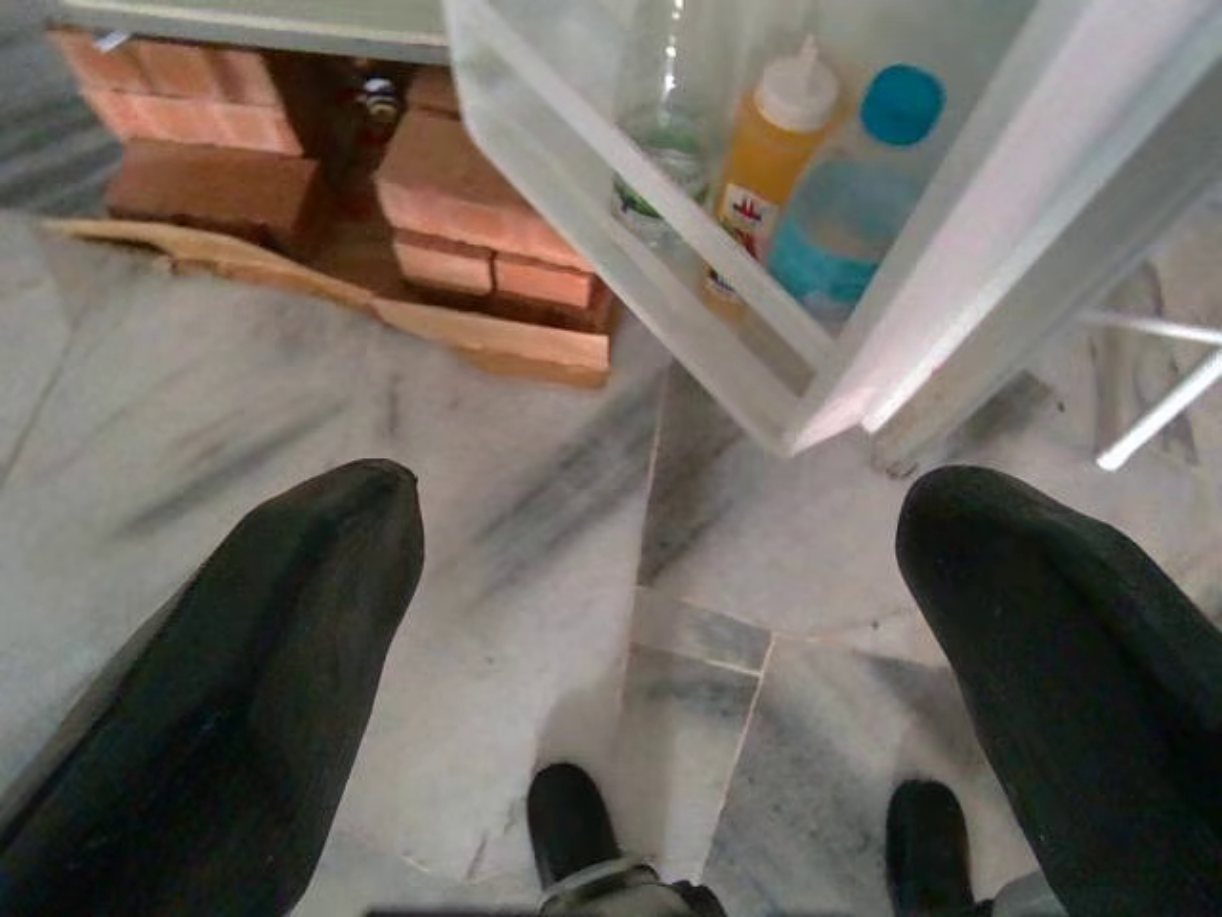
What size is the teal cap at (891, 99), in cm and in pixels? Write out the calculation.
Physical size ≈ 3.1 cm
Opposite edges: (868, 88), (934, 121)
Size in pixels = sqrt((934 - 868)^2 + (121 - 88)^2) = 74 px
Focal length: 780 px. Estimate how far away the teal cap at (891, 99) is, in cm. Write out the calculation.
Distance from the camera = focal length * physical size / size in pixels = 780 * 3.1 / 74 = 32.7 cm
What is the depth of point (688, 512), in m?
0.759
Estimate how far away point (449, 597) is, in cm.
72.0
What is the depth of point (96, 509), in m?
0.748
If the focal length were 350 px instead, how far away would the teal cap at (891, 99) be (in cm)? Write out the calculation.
Distance from the camera = focal length * physical size / size in pixels = 350 * 3.1 / 74 = 14.7 cm
